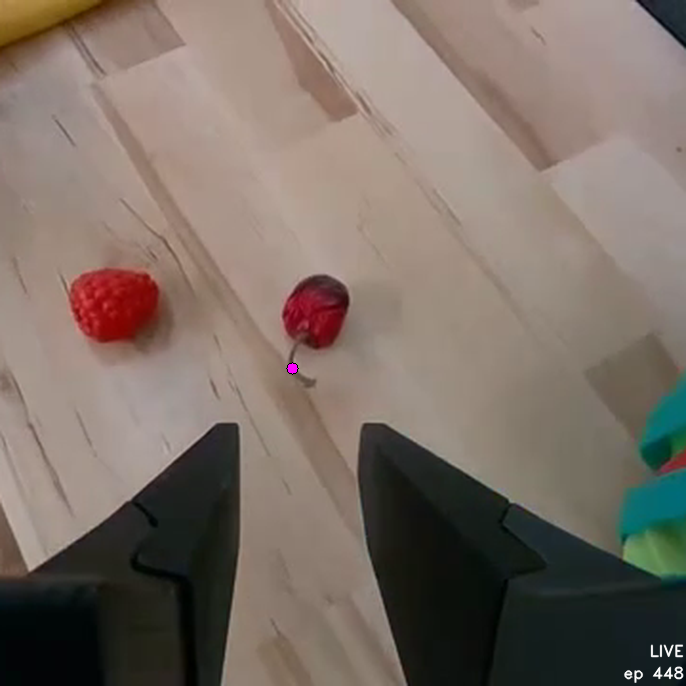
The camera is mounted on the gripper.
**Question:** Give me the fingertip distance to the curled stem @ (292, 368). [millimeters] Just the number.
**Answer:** 93

